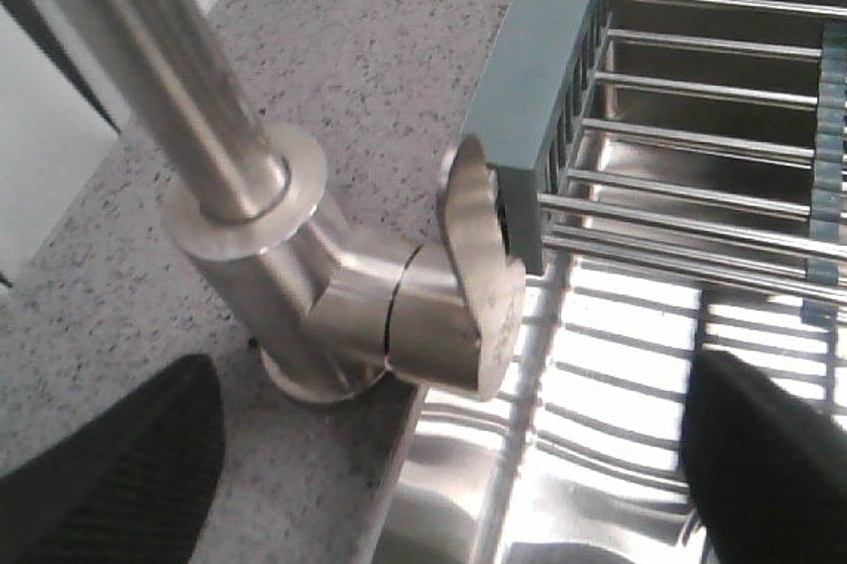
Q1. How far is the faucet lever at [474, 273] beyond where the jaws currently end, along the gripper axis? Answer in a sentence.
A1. Along where the gripper points, the separation between its tips and the faucet lever at [474, 273] is 0.06 m.

